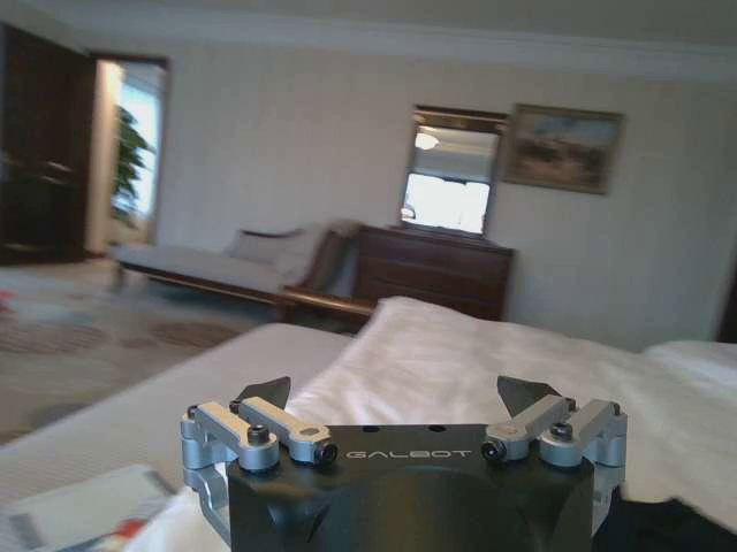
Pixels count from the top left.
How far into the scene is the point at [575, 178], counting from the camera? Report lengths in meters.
3.44 meters
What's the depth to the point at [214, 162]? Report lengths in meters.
4.08 meters
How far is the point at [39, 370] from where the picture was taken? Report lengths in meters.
2.06 meters
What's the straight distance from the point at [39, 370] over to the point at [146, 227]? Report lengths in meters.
2.50 meters
